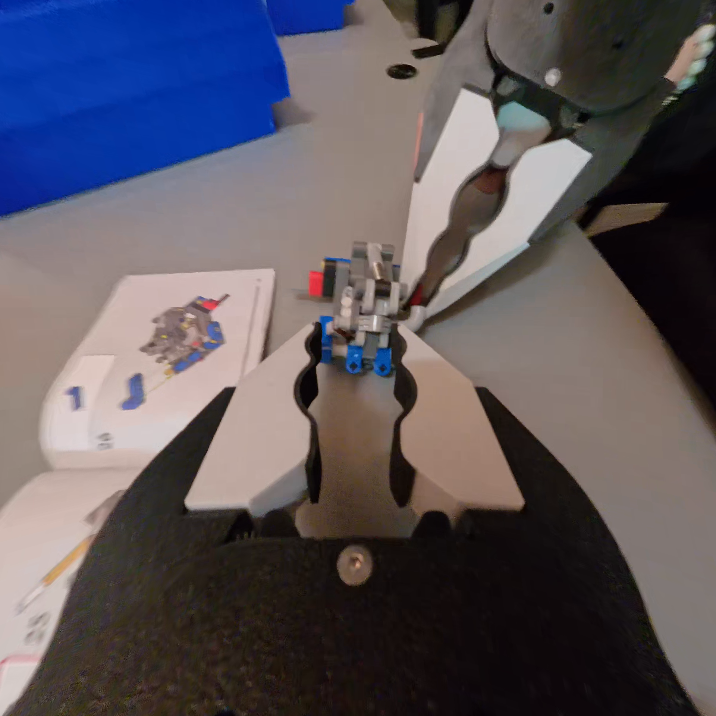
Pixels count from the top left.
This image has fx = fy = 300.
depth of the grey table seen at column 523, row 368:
183 millimeters
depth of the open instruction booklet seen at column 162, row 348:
177 millimeters
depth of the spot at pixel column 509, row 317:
199 millimeters
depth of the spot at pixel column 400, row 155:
275 millimeters
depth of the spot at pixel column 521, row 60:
123 millimeters
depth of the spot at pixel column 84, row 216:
243 millimeters
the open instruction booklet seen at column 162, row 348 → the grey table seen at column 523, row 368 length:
216 millimeters
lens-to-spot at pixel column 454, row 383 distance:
97 millimeters
